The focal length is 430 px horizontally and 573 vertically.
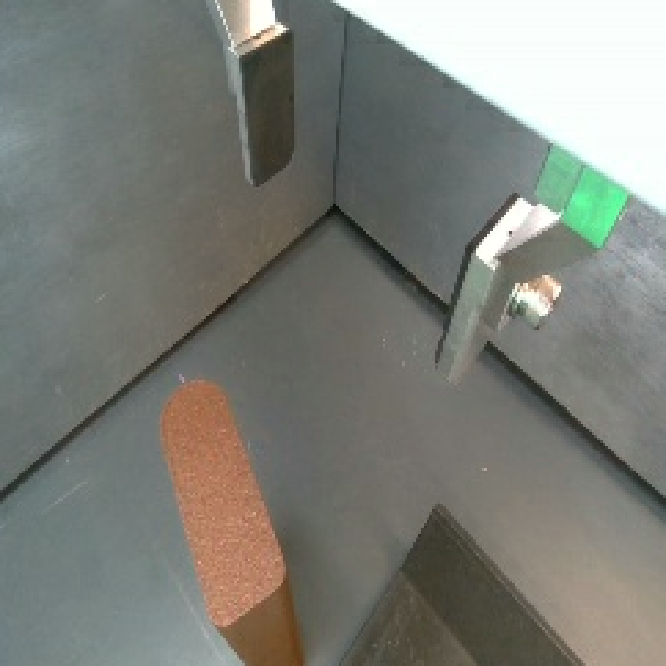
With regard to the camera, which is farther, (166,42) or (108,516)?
(166,42)

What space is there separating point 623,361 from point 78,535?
1.224 ft

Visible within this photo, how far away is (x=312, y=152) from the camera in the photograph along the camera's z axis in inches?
15.52

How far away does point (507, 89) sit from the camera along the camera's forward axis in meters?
0.074

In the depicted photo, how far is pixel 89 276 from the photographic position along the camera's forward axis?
30.1 cm

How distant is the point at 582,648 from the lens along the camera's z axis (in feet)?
0.824

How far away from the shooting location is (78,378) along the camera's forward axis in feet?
0.981

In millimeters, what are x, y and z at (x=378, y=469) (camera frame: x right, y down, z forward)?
(31, 71, 299)

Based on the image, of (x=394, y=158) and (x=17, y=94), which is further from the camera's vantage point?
(x=394, y=158)

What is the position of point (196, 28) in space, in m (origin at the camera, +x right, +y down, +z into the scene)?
(-0.107, -0.179, 0.334)

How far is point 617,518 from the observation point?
11.27 inches

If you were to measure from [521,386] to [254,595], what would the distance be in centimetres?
26.8

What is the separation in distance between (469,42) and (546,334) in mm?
280

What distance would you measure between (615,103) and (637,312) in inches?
11.05

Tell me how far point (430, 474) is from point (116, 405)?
0.759 feet

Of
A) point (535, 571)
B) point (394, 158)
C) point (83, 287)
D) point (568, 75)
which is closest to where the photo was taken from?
point (568, 75)

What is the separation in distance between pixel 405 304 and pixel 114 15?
274mm

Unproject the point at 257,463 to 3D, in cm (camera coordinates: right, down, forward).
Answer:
(-5.3, 6.8, 30.0)

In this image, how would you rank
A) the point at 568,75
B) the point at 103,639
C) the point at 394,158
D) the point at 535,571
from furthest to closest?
the point at 394,158, the point at 535,571, the point at 103,639, the point at 568,75

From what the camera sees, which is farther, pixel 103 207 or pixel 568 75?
pixel 103 207

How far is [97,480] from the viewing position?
0.955 feet

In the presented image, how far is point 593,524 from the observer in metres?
0.284

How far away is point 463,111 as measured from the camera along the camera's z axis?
1.155 ft
